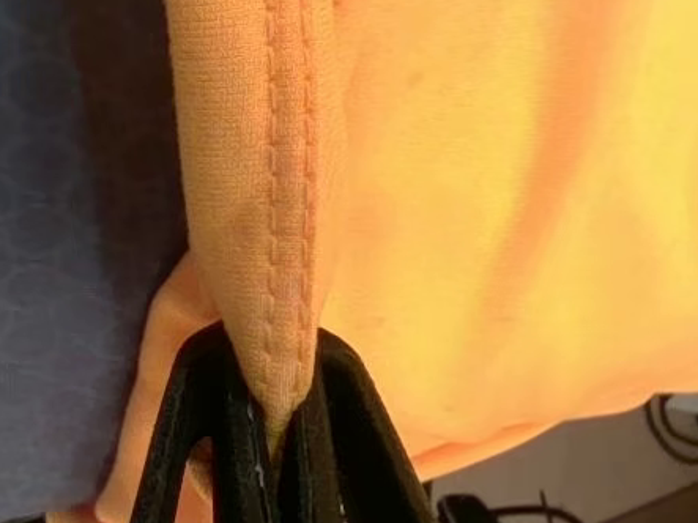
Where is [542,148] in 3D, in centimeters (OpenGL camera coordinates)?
(2.5, 1.4, -14.4)

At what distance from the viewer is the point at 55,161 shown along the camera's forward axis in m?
0.111

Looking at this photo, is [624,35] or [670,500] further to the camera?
[670,500]

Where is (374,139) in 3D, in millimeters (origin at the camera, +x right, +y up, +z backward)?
(2, 14, -127)

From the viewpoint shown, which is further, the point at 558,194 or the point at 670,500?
the point at 670,500

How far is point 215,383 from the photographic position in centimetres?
11.2

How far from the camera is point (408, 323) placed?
0.150 metres

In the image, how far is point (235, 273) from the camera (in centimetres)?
10.4

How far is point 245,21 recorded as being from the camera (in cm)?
9.2

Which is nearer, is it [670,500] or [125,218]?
[125,218]

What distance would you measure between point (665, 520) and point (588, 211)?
3.805 feet

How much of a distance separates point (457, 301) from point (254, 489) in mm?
61

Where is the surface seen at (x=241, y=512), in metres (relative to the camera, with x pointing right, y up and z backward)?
(-0.011, -0.024, -0.097)

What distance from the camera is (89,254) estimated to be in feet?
0.396

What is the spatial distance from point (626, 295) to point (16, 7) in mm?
114

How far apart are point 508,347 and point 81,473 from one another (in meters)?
0.071

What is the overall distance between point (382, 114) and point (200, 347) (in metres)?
0.036

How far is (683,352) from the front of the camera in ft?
0.692

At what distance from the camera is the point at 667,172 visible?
0.535 ft

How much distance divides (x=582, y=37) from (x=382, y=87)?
0.093 feet

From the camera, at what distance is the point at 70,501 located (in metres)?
0.159
